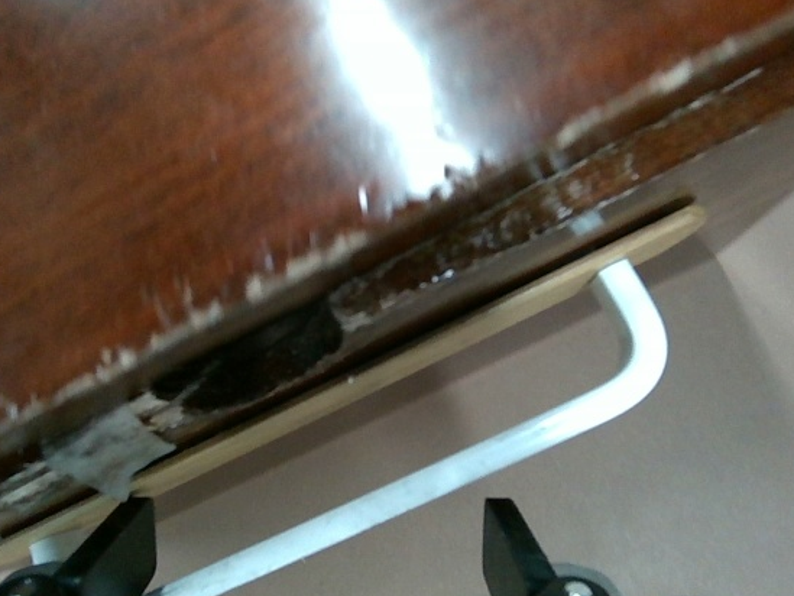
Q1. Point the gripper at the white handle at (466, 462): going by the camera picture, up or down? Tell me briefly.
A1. Up, in the camera frame.

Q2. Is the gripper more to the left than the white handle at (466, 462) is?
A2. Yes.

